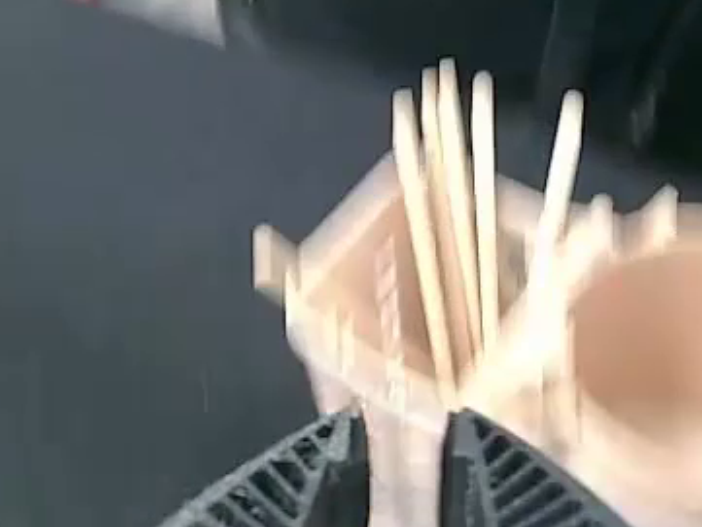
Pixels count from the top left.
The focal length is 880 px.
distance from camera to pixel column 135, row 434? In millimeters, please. ~388 mm.
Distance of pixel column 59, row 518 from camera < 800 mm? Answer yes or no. Yes.
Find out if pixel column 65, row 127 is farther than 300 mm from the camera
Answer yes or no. Yes.
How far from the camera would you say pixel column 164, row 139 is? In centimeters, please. ~48.7 cm.
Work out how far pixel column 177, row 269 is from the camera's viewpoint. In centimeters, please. ~43.7 cm.
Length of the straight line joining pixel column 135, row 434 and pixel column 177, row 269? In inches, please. ~3.4 in.
